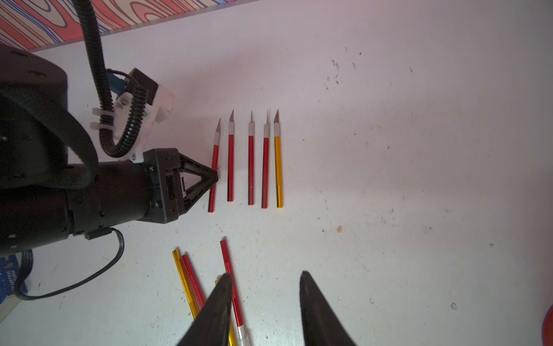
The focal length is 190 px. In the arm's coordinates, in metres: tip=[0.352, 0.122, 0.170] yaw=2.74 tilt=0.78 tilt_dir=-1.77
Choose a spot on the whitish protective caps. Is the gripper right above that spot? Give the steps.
Whitish protective caps: pixel (243, 332)
Going straight down, the gripper lands at: (291, 255)
Offset right in the image ≈ -0.059 m
Offset up in the image ≈ -0.083 m
Image right, in the arm's axes = (cos(yaw), sin(yaw)) = (cos(2.74), sin(2.74)) = (-0.920, 0.391)
Image up, in the arm's axes = (-sin(yaw), cos(yaw)) = (-0.391, -0.920)
Move = offset right × image right + offset up × image up = -0.059 × (-0.920, 0.391) + (-0.083) × (-0.391, -0.920) = (0.087, 0.053) m
Goal = tip + move = (0.352, 0.122) + (0.087, 0.053) = (0.439, 0.175) m
Length of the move = √(0.087² + 0.053²) = 0.102 m
Lined up (within 0.02 m)? 0.102 ≥ 0.02, so no
